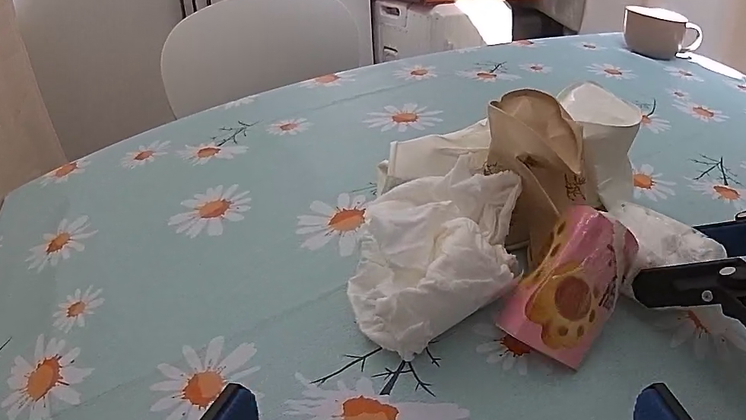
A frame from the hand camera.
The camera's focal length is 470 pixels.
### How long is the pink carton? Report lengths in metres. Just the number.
0.06

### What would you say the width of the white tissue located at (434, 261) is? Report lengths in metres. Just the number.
0.09

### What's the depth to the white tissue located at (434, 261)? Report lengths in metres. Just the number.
0.18

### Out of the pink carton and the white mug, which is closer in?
pink carton

